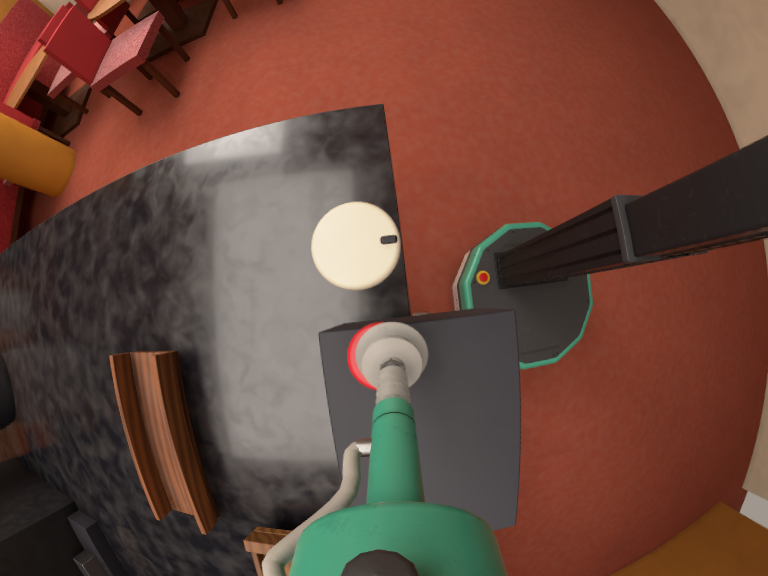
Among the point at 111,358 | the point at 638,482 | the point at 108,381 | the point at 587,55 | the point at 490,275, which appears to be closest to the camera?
the point at 111,358

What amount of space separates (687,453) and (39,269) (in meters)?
3.278

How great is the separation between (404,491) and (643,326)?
182.5 cm

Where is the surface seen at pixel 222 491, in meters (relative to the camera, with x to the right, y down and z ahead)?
(-0.246, 0.310, 0.349)

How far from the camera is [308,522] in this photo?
69 mm

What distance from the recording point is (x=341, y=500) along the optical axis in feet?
0.255

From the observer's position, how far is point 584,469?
3.952 ft

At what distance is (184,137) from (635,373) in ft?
9.457

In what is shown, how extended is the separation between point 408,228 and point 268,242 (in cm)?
99.7

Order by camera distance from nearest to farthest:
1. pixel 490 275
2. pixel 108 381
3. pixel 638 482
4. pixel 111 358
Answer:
pixel 111 358 → pixel 108 381 → pixel 490 275 → pixel 638 482

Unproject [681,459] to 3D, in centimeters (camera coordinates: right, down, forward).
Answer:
(206.9, 119.3, 115.6)

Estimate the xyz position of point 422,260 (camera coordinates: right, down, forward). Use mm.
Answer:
(164, -117, 1299)

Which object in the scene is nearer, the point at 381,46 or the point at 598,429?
the point at 598,429

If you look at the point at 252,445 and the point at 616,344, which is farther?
the point at 616,344

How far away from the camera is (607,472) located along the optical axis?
3.916 feet

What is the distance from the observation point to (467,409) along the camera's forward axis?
0.229 metres

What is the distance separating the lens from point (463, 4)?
1.382 m

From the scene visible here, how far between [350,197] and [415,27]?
1795 mm

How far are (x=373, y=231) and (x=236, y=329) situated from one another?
25.4cm

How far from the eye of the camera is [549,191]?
129.4 centimetres

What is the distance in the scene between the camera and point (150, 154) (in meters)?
1.399

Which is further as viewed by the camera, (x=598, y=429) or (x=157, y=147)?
(x=157, y=147)

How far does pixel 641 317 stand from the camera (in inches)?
48.74
